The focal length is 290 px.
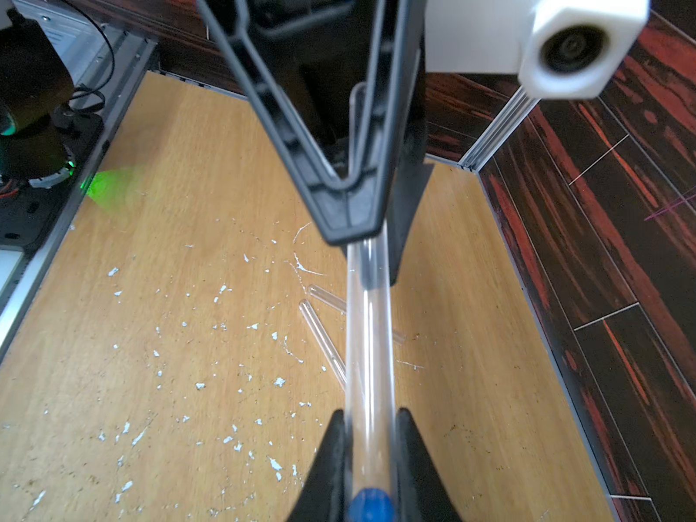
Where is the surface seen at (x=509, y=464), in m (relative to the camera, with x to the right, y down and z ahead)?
(0.218, 0.255, 0.382)

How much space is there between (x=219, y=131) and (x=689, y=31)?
0.72 m

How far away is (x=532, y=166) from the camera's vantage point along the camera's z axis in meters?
0.61

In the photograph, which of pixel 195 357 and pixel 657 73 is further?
pixel 657 73

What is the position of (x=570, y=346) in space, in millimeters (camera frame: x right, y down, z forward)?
(393, 140, 492)

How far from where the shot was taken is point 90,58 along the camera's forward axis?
0.48m

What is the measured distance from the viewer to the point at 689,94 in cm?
37.8

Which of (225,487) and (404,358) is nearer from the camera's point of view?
(225,487)

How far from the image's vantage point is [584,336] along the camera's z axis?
0.47 m

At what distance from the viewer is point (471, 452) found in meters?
0.37

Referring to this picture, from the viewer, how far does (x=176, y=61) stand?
58.1 centimetres

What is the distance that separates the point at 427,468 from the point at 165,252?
1.282 ft

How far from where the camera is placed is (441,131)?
2.339ft

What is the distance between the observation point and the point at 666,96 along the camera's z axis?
1.317 ft

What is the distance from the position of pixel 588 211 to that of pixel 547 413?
325 mm

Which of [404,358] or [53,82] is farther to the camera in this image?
[404,358]

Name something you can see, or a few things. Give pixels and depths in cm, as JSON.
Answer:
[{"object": "blue stopper", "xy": [371, 503], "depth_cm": 7.6}]

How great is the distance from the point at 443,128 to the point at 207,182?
1.811 ft
